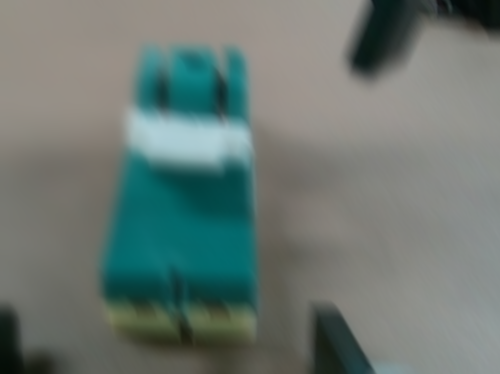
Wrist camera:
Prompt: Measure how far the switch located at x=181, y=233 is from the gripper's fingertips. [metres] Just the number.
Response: 0.041

